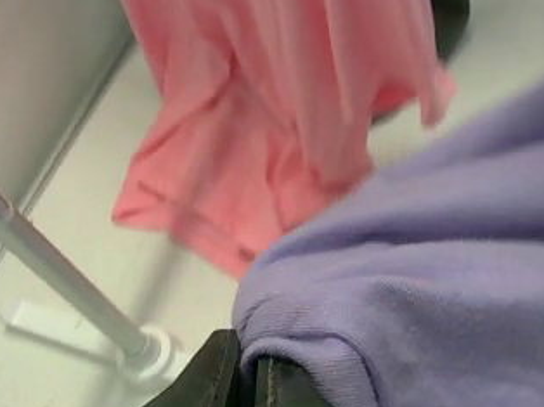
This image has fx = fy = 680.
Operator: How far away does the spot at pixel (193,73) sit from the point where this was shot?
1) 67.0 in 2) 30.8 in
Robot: 2
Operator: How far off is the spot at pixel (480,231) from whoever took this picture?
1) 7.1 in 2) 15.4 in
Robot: 1
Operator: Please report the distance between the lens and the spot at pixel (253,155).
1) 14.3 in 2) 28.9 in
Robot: 2
